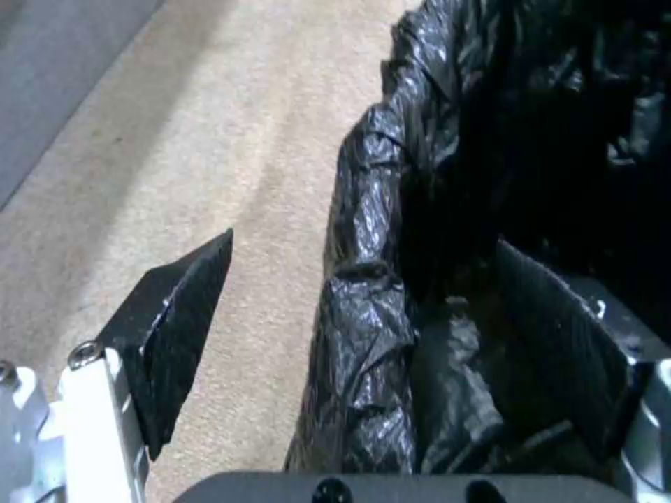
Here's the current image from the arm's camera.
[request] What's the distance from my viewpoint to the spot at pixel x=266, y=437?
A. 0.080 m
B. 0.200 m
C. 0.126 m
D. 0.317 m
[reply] D
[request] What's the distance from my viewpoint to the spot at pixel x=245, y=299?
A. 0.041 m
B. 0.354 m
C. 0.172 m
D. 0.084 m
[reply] B
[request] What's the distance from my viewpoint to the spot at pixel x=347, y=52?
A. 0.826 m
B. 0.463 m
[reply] B
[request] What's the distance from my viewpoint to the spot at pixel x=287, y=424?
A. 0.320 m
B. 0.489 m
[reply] A
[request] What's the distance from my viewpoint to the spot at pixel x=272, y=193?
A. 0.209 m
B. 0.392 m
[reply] B
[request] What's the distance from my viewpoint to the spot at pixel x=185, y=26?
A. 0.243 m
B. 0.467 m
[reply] B
